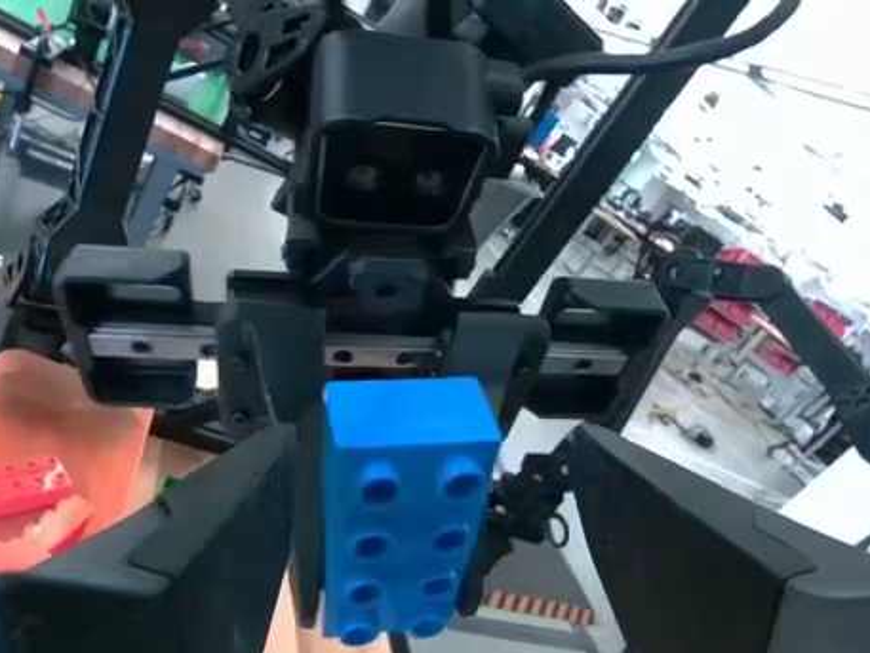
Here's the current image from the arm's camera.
**Is the blue block at (x=414, y=435) closer to the camera or farther from it than the red block at (x=19, y=486)?**
closer

**Keeping the blue block at (x=414, y=435) where it is, which way must the red block at (x=19, y=486) be moved to reach it, right or left?**
right

**if the fingers only open to 2.9 inches, is the blue block at (x=414, y=435) narrow enough for them? Answer yes or no.**
yes

